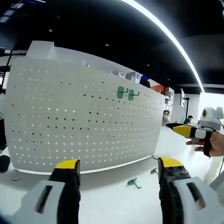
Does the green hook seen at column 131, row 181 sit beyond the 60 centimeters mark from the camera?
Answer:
no
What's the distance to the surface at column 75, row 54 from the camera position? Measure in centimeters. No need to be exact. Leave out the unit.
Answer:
236
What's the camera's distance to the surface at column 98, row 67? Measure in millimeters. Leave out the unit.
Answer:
2740
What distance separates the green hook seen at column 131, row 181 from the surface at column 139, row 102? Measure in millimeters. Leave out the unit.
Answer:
318
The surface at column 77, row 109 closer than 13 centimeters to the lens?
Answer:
no
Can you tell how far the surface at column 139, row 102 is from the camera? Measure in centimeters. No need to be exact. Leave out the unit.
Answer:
41
